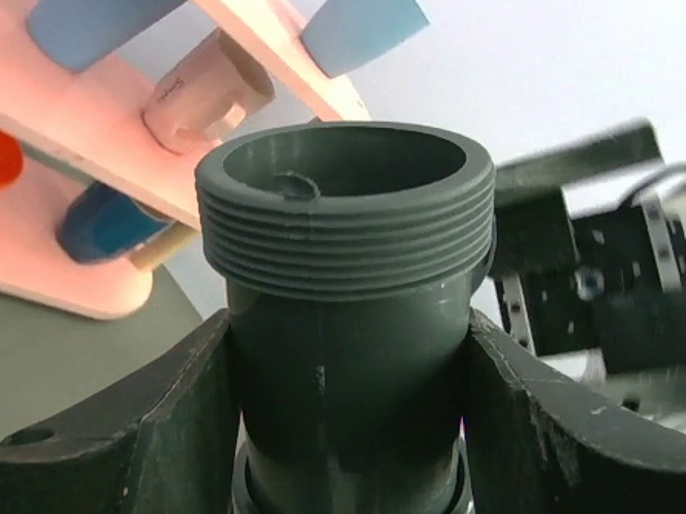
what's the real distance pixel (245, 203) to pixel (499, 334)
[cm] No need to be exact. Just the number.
6
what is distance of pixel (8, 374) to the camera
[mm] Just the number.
541
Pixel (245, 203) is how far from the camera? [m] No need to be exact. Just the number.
0.10
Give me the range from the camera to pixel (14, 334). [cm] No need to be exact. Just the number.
57
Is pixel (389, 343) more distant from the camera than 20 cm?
No
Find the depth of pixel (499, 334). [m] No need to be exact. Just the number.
0.12
